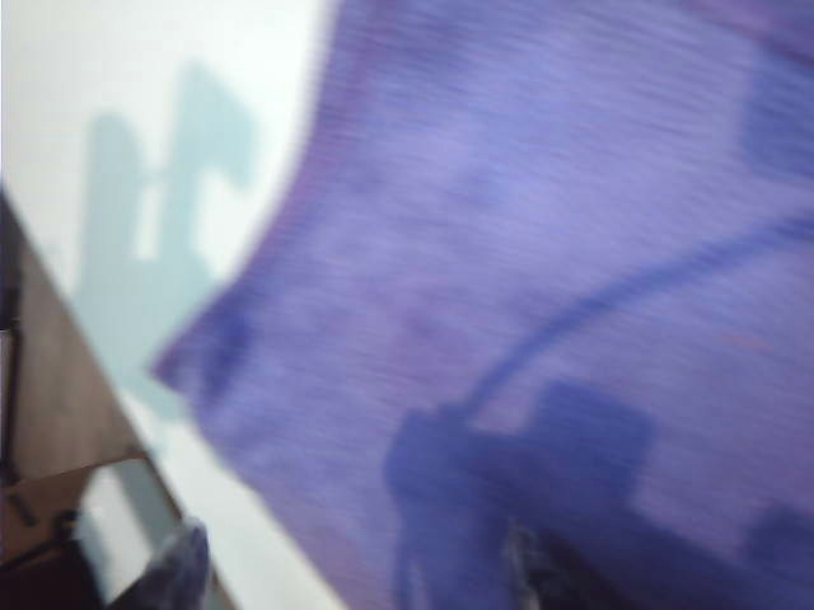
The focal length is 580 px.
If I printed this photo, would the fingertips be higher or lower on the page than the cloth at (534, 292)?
In the photo, the fingertips appear lower than the cloth at (534, 292).

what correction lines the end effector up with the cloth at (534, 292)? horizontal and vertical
It needs 3.2 cm right and 2.3 cm up.

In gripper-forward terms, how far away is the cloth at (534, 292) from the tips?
Looks like 3.9 cm.

